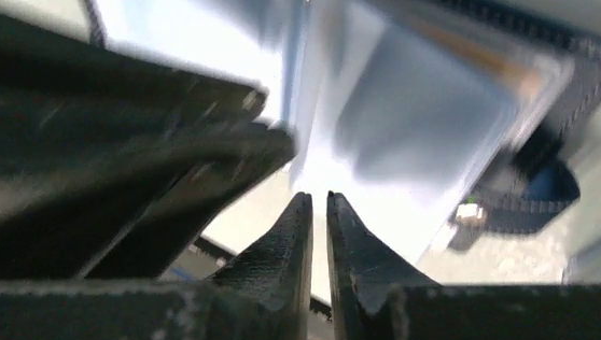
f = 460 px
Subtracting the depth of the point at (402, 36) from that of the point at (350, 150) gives 36mm.
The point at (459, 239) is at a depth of 177mm.
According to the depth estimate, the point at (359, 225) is 113mm from the camera.
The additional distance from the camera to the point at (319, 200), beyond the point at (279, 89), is 28mm.
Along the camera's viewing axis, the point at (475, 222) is 138mm out.
